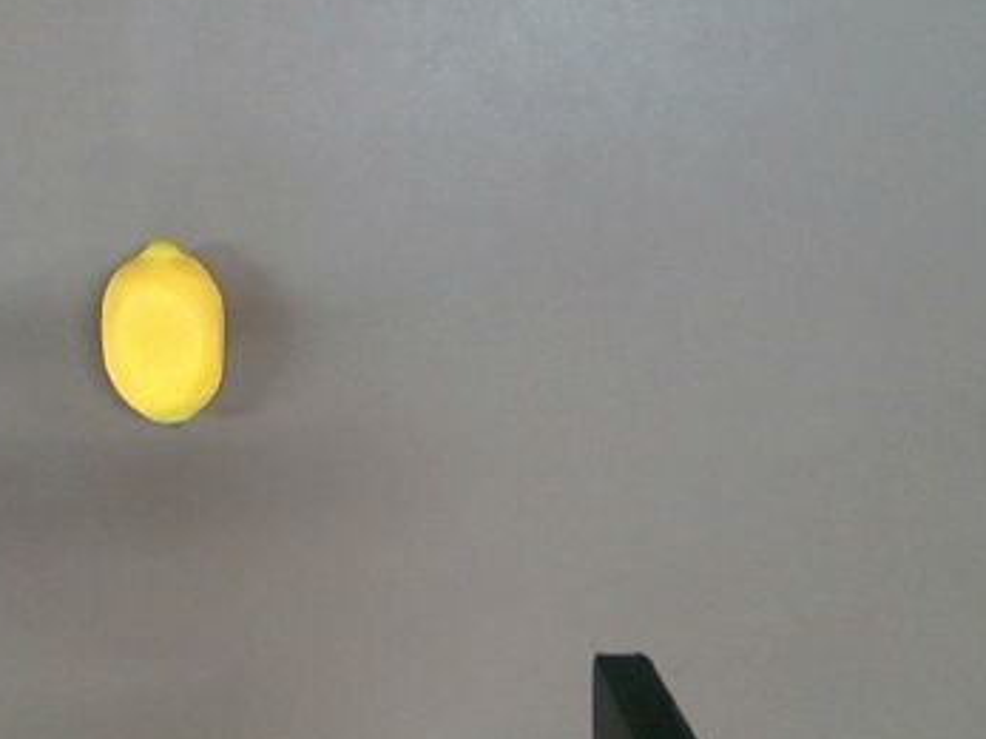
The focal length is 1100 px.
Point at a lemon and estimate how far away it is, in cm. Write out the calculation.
Location: (160, 331)
Opposite edges: (164, 240), (164, 424)
Span in the image = 424 − 240 = 184 px
Real span ≈ 9.2 cm
Depth = focal length × real span ÷ span in the image = 1100 × 9.2 ÷ 184 = 55.0 cm
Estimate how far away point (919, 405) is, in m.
0.584
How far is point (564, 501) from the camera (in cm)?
59.3
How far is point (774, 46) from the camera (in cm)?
56.0
